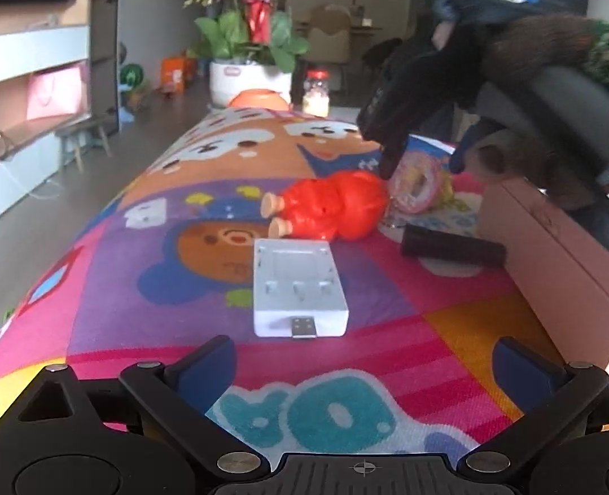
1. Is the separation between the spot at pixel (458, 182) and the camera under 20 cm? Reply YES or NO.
NO
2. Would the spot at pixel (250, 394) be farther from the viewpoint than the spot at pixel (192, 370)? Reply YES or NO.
YES
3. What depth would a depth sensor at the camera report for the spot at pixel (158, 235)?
approximately 28.8 cm
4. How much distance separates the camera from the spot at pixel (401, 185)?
approximately 36.5 cm
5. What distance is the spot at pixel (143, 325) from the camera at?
approximately 20.6 cm
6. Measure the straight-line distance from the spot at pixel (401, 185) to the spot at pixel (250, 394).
approximately 24.9 cm
